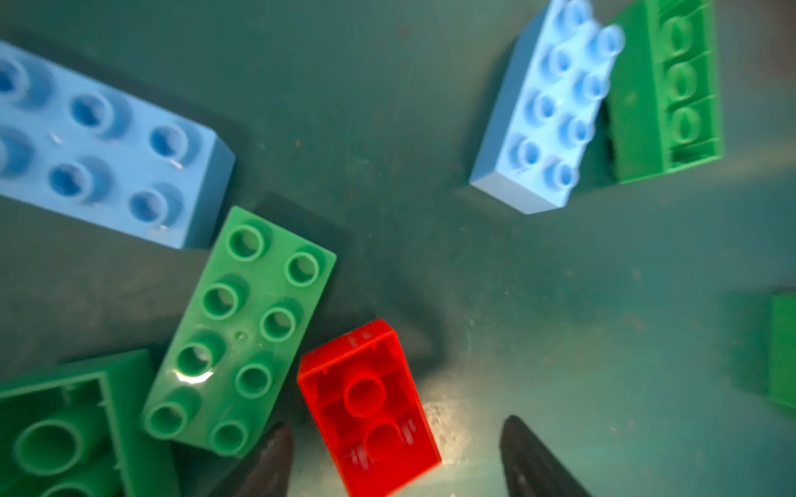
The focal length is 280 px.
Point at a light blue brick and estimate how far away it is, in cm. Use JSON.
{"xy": [99, 141], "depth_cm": 6.9}
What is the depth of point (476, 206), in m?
0.116
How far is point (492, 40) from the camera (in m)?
0.113
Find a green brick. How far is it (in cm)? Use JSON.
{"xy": [241, 331], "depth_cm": 7.9}
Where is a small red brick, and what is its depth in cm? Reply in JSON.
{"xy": [370, 409], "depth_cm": 8.8}
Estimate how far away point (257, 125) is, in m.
0.094
